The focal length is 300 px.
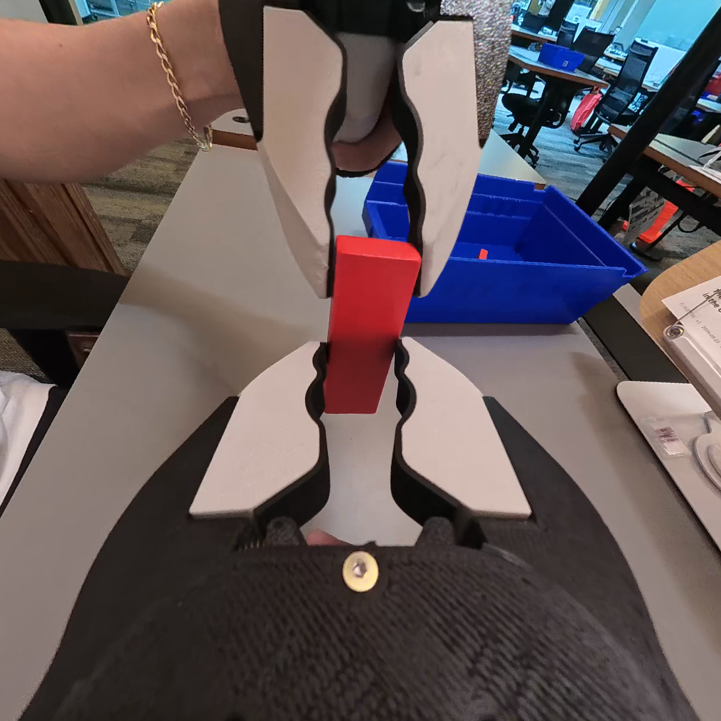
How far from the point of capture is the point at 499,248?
0.526 m

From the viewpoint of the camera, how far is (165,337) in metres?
0.297

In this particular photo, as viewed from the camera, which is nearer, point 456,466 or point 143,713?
point 143,713

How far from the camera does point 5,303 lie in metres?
0.322

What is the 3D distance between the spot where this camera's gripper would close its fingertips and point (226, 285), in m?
0.275

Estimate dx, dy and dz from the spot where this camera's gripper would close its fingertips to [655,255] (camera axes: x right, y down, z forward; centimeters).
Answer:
(236.9, -84.0, 228.8)

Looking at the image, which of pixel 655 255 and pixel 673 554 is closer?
pixel 673 554

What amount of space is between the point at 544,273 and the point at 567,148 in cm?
512.6

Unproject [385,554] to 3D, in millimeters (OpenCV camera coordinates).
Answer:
(4, 33, 52)

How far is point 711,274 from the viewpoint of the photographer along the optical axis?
0.279 metres

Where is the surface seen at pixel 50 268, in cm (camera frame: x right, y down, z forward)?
(-36.8, -10.9, 35.9)

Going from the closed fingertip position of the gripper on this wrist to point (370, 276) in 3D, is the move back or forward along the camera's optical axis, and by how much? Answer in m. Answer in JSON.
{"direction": "back", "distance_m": 0.037}

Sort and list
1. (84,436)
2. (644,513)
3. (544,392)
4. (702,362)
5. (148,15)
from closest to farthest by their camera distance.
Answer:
(148,15), (84,436), (702,362), (644,513), (544,392)

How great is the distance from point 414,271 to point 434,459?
0.216 feet

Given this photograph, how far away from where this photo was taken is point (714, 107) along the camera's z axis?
10.369ft

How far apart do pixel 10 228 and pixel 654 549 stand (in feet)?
3.570

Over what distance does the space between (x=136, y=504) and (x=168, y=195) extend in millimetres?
2179

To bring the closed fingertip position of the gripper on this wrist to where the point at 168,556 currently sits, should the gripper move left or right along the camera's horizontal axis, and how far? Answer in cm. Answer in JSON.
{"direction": "left", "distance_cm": 3.5}

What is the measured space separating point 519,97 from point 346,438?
400.3cm

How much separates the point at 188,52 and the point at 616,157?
84.8 centimetres

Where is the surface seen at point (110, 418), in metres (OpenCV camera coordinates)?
(-0.200, 0.046, 0.242)

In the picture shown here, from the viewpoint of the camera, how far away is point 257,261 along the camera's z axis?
0.391m

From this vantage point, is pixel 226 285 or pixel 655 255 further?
pixel 655 255

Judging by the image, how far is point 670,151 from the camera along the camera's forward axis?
4.773 ft

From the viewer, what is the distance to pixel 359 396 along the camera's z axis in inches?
5.98

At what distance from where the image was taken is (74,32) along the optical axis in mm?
186

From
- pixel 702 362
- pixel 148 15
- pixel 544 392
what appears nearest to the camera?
pixel 148 15
